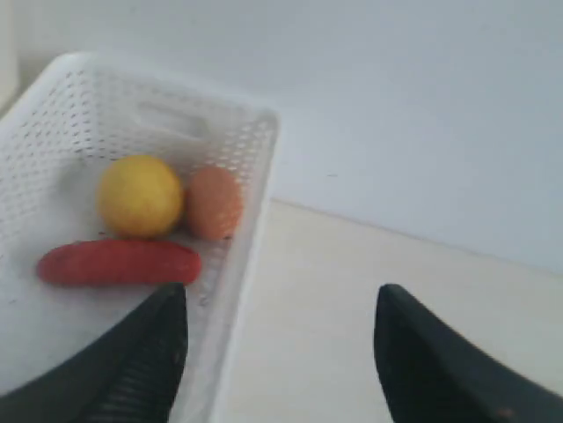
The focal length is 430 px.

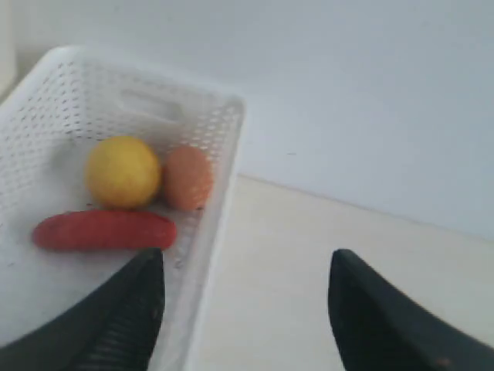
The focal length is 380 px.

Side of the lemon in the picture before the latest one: left.
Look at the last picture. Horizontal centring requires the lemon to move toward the right.
